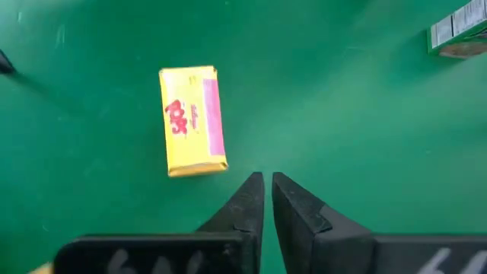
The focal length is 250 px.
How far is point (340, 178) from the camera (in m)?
0.32
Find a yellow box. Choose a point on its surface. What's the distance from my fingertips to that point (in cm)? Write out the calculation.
Where the fingertips would meet: pixel (268, 182), depth ~ 11.0 cm
Yellow box: pixel (195, 148), depth ~ 16.2 cm
Forward = object depth - fingertip depth = 16.2 - 11.0 = 5.2 cm
Right of the fingertips ~ -4.3 cm
Down from the fingertips ~ -1.3 cm
Total distance = sqrt(forward**2 + right**2 + down**2) = sqrt(5.2**2 + (-4.3)**2 + (-1.3)**2) = 6.9 cm
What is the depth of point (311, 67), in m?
0.34
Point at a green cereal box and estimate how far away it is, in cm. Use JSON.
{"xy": [457, 34], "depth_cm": 32.7}
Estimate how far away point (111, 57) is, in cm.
28.2
